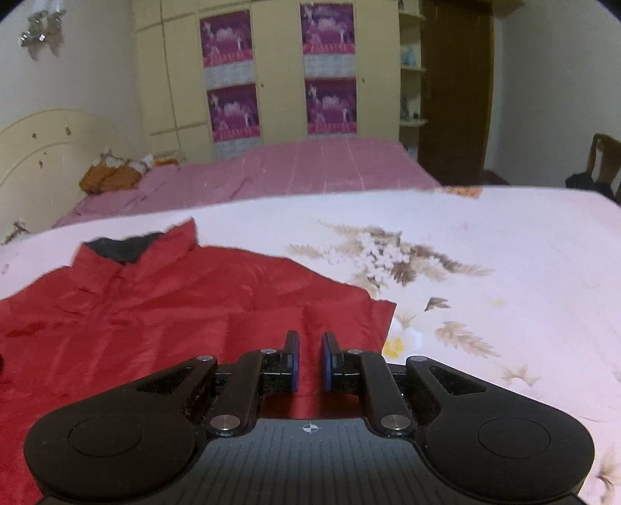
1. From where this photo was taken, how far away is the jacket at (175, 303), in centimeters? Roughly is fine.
23 centimeters
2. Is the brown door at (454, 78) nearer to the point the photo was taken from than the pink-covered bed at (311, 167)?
no
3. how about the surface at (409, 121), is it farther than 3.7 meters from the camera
no
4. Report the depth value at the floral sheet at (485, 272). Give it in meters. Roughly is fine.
0.26 meters
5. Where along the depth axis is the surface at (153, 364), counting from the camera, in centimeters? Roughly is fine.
18 centimeters
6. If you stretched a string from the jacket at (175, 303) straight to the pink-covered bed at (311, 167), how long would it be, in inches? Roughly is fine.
46 inches
